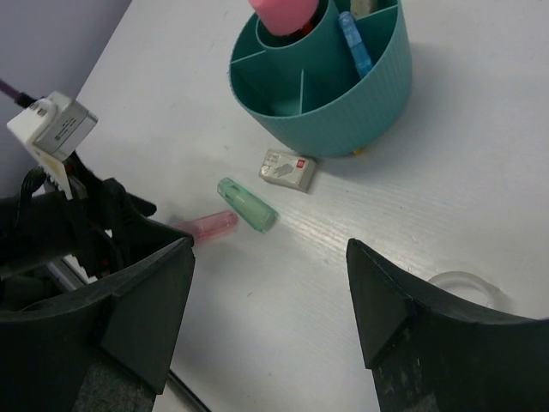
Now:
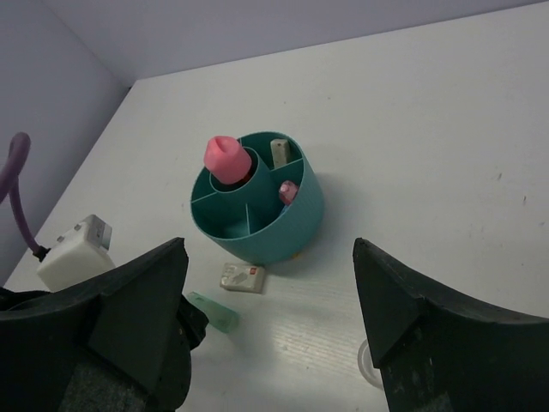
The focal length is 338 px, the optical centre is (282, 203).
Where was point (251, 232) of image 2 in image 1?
[304, 110]
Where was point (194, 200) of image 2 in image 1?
[235, 60]
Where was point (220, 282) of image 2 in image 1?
[260, 172]
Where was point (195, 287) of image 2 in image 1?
[229, 171]
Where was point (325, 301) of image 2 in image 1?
[387, 216]
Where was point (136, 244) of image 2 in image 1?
[173, 114]
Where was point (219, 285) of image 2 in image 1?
[258, 174]
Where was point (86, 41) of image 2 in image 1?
out of view
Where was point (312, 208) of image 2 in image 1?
[395, 88]
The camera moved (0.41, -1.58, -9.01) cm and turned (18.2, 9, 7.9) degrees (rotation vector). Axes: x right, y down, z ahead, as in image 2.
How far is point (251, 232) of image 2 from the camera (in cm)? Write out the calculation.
Match in image 1: (304, 110)
Lens distortion: small
With the camera's turn undone = (304, 110) rotated by (-18.2, -9, -7.9) degrees = (245, 221)
Shift in y = 221 − 232 = -11 px
Pixels from centre = 221 − 203 = 18 px
Depth = (focal length × move down − pixels from centre × move ahead) ÷ shift = (338 × (-1.58) − 18 × (-9.01)) ÷ (-11) = (-534.04 − (-162.18)) ÷ (-11) = -371.86 ÷ (-11) = 33.8 cm
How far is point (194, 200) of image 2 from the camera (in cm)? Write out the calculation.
Match in image 1: (235, 60)
Lens distortion: small
With the camera's turn undone = (235, 60) rotated by (-18.2, -9, -7.9) degrees = (173, 183)
Shift in x = 173 − 194 = -21 px
Pixels from centre = 173 − 282 = -109 px
Depth = (focal length × move right − pixels from centre × move ahead) ÷ shift = (338 × 0.41 − (-109) × (-9.01)) ÷ (-21) = (138.58 − 982.09) ÷ (-21) = -843.51 ÷ (-21) = 40.2 cm
